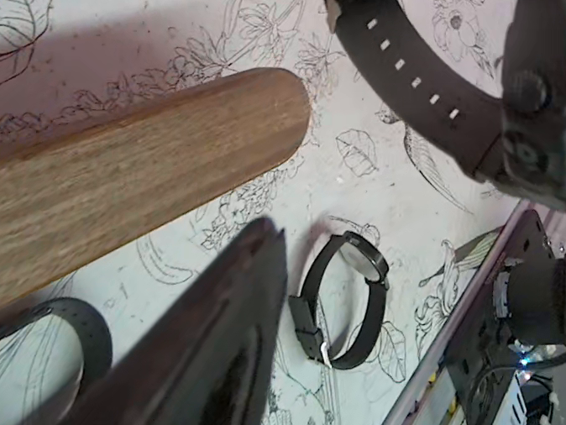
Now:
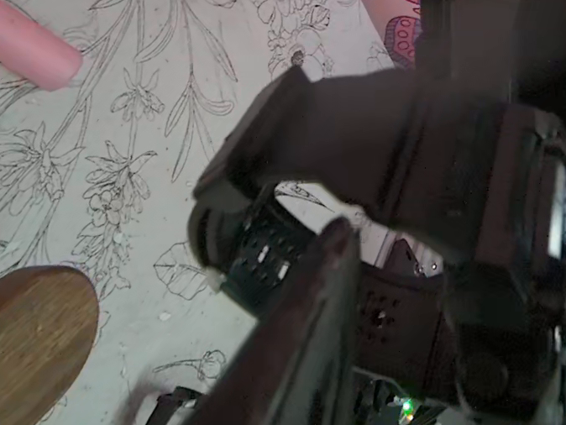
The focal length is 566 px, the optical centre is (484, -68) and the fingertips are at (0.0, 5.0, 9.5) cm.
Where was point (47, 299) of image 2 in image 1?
[281, 87]
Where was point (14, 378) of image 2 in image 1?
[259, 129]
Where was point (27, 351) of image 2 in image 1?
[267, 115]
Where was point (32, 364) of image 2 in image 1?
[269, 126]
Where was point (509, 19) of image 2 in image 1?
out of view
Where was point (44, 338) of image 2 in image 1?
[277, 113]
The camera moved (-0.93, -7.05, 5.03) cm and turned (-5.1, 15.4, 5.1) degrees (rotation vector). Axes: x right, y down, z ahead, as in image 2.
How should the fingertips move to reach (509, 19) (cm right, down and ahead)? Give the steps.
In image 1: out of view, so can't triangulate
Depth ≈ 16.3 cm
Right of the camera = (x - centre x) · depth / focal length = (509 - 484) · 16.3 / 566 = 0.7 cm
Down from the camera = (y - centre y) · depth / focal length = (19 - (-68)) · 16.3 / 566 = 2.5 cm
Offset = (right, down, depth) - fingertips = (0.7, 2.5, 16.3) - (0.0, 5.0, 9.5) = (0.7, -2.5, 6.8) cm
Would closing now pinch that exact spot? no
